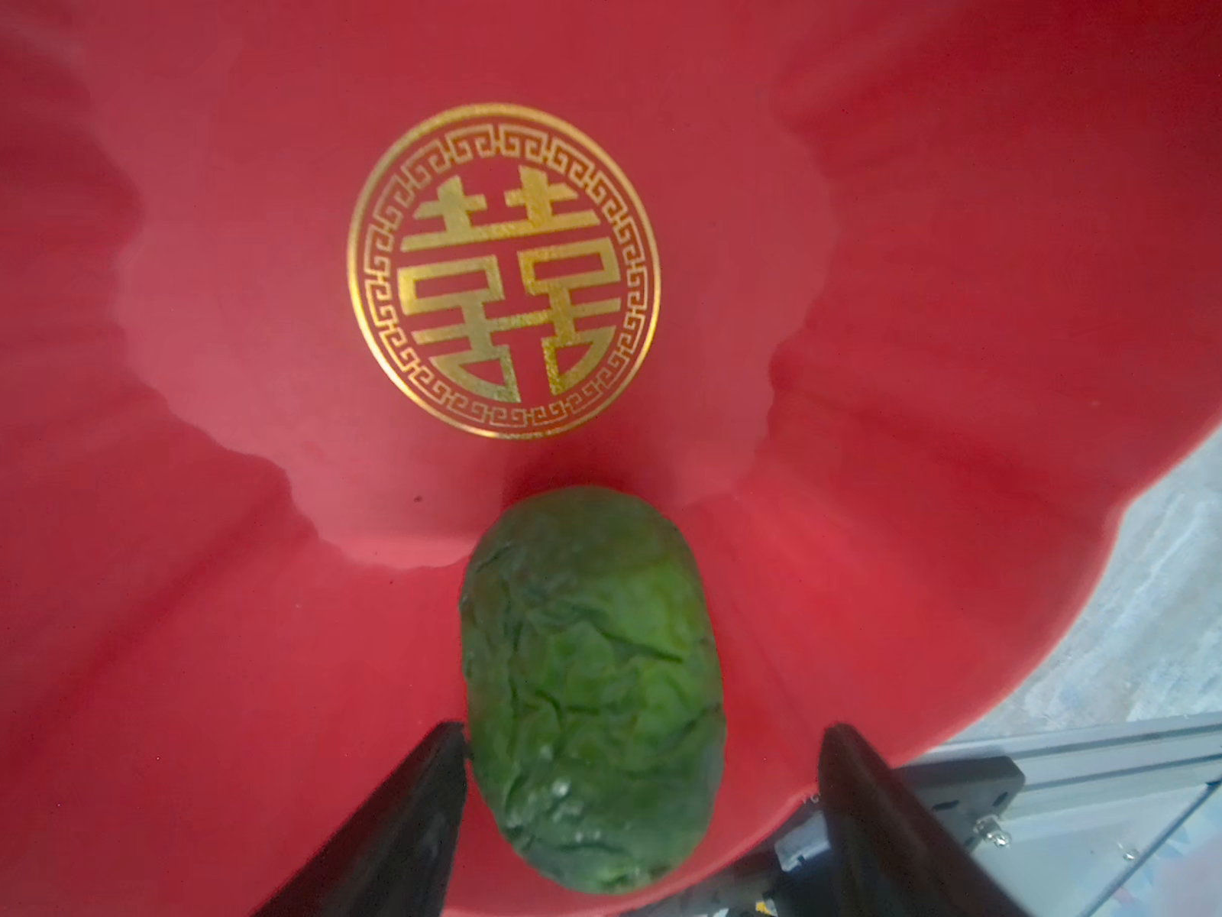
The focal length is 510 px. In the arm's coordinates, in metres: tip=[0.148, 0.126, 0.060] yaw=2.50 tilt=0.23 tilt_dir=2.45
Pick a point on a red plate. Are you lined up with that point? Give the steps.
Red plate: at (185, 556)
Going straight down, the gripper lands at: (654, 752)
Offset right in the picture ≈ -0.090 m
Offset up in the picture ≈ 0.023 m
Picture right, in the arm's axes = (cos(yaw), sin(yaw)) = (cos(2.50), sin(2.50)) = (-0.801, 0.598)
Picture up, in the arm's axes = (-sin(yaw), cos(yaw)) = (-0.598, -0.801)
Move = offset right * picture right + offset up * picture up = -0.090 * (-0.801, 0.598) + 0.023 * (-0.598, -0.801) = (0.058, -0.072) m
Goal = tip + move = (0.148, 0.126) + (0.058, -0.072) = (0.206, 0.054) m
Distance to move = sqrt(0.058^2 + (-0.072)^2) = 0.092 m
Lined up (within 0.02 m)? 0.092 >= 0.02, so no
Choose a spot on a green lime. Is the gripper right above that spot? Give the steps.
Green lime: at (591, 683)
Going straight down, the gripper lands at: (654, 752)
Offset right in the picture ≈ -0.011 m
Offset up in the picture ≈ 0.016 m
Picture right, in the arm's axes = (cos(yaw), sin(yaw)) = (cos(2.50), sin(2.50)) = (-0.801, 0.598)
Picture up, in the arm's axes = (-sin(yaw), cos(yaw)) = (-0.598, -0.801)
Move = offset right * picture right + offset up * picture up = -0.011 * (-0.801, 0.598) + 0.016 * (-0.598, -0.801) = (-0.001, -0.019) m
Goal = tip + move = (0.148, 0.126) + (-0.001, -0.019) = (0.147, 0.107) m
Distance to move = sqrt((-0.001)^2 + (-0.019)^2) = 0.019 m
Lined up (within 0.02 m)? 0.019 < 0.02, so yes
